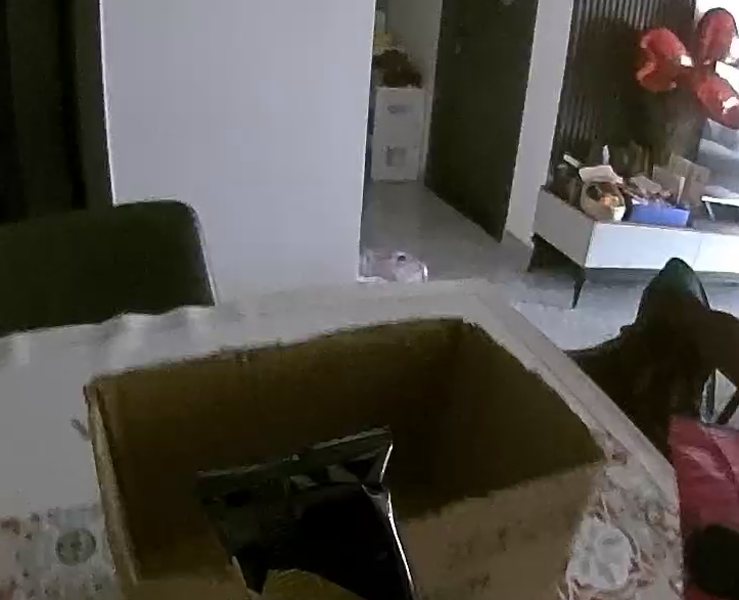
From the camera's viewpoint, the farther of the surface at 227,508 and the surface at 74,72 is the surface at 74,72.
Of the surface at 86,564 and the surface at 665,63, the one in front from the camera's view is the surface at 86,564.
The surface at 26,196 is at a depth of 1.4 m.
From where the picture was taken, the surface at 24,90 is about 1.3 m away.
